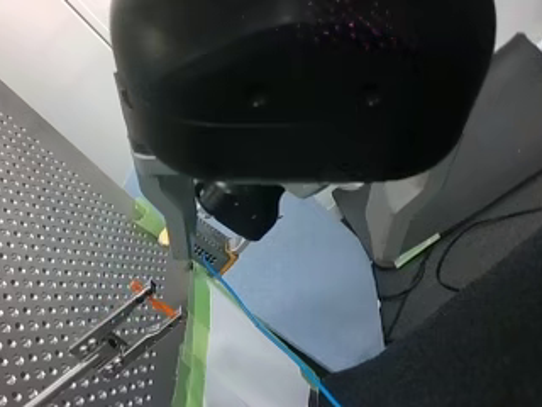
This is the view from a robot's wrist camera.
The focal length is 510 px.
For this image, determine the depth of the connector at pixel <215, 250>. I'd say 44.0cm.
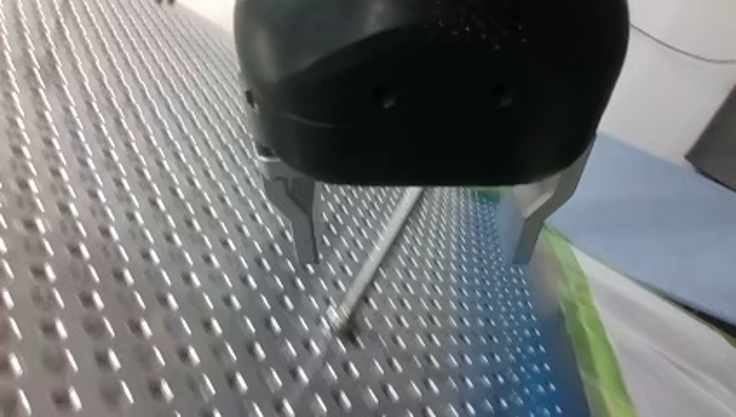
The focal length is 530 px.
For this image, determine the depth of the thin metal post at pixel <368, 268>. I'd say 25.1cm.
